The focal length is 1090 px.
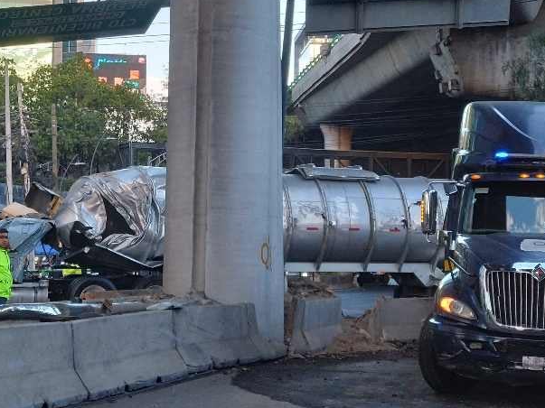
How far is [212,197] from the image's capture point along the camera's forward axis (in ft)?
48.9

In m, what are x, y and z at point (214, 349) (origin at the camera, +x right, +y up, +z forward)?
(-0.71, -1.79, 13.35)

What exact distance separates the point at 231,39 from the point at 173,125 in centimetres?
155

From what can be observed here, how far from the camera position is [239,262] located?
14852mm

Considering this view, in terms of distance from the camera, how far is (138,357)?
38.6ft

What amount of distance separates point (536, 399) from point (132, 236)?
46.3ft

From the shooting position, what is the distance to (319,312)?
54.3 ft

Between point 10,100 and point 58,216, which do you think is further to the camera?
point 10,100

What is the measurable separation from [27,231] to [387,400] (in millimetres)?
14587

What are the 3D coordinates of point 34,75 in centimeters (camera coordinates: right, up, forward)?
(-1434, 778, 6498)

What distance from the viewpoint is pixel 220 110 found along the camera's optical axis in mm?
14850

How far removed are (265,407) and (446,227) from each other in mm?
3599

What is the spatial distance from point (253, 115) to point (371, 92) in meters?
30.7

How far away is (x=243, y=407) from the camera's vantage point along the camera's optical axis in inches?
419

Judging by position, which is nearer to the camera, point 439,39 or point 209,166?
point 209,166

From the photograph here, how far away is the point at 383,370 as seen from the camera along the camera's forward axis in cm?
1400

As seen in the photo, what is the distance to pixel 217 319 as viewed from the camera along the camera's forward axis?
13633 millimetres

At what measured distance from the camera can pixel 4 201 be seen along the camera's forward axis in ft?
181

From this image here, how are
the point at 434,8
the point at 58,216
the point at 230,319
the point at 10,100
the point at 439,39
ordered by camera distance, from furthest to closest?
1. the point at 10,100
2. the point at 439,39
3. the point at 58,216
4. the point at 434,8
5. the point at 230,319

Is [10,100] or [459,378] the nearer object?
[459,378]

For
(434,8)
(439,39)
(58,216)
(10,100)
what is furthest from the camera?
(10,100)

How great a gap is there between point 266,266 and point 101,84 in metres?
51.0

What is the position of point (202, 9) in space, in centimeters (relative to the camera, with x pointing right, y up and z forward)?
(-97, 272, 1513)
